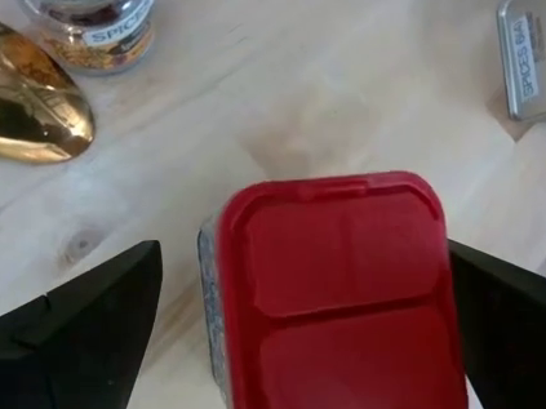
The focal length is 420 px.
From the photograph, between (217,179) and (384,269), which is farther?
(217,179)

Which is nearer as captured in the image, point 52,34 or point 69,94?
point 52,34

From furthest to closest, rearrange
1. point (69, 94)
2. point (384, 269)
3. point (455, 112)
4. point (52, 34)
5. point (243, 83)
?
1. point (455, 112)
2. point (243, 83)
3. point (69, 94)
4. point (52, 34)
5. point (384, 269)

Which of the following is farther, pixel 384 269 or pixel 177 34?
pixel 177 34

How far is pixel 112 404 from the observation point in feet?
0.268

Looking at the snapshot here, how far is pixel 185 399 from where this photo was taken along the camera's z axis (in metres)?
0.148

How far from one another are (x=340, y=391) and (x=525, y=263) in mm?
145

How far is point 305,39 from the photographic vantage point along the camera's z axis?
172 mm

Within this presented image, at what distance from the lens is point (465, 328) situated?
0.093 meters

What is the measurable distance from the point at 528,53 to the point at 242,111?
12.7 centimetres

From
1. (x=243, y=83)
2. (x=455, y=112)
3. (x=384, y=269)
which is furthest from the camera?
(x=455, y=112)

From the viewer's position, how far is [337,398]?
7.8 cm

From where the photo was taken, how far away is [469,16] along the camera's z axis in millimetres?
192

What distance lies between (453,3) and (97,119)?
0.538 ft

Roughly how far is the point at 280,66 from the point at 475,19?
0.322ft

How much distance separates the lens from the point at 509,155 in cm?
18.9

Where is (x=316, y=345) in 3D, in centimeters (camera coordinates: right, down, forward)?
(0.8, 2.6, 7.8)

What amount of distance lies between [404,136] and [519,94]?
58 millimetres

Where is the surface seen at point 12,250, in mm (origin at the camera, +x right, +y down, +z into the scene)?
(-88, 16, 140)

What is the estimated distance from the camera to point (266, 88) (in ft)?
0.546

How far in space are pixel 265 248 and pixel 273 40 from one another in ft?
0.387

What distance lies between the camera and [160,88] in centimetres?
15.7

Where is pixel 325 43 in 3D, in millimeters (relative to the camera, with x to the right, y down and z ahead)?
(22, -68, 174)
